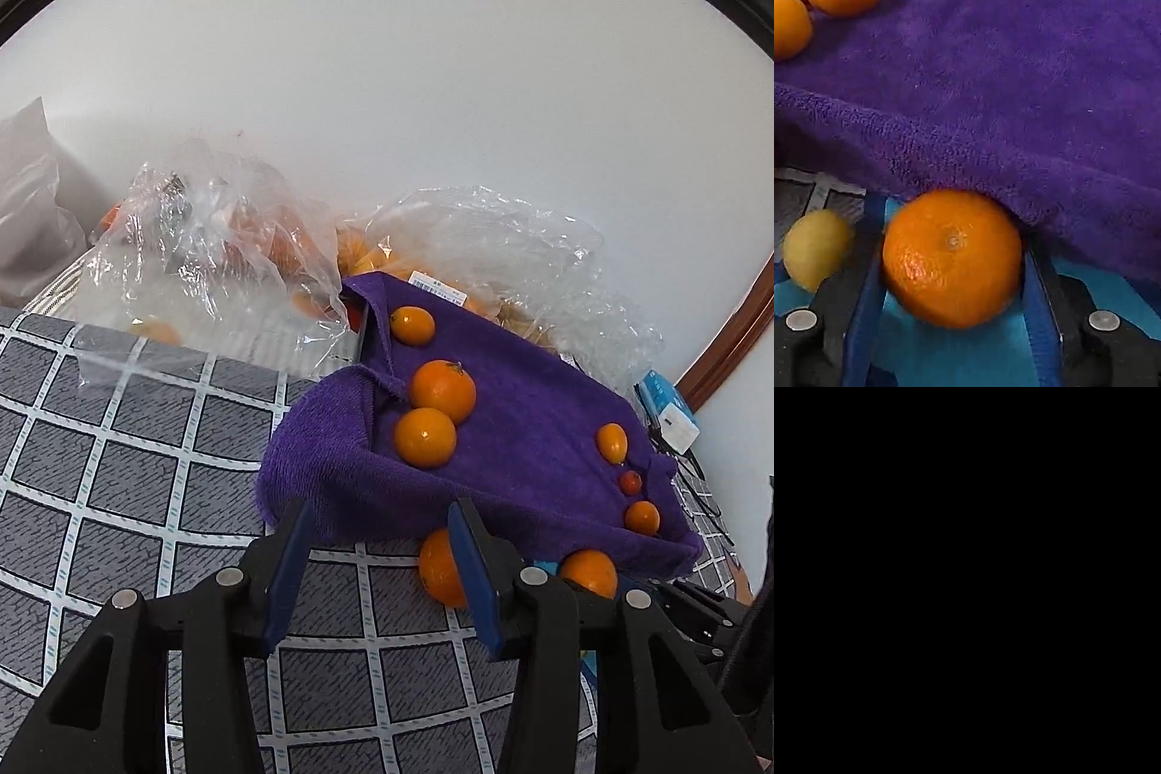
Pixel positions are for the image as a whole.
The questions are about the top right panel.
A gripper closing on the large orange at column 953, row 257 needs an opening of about 0.037 meters.
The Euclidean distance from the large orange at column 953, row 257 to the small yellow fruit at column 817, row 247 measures 0.040 meters.
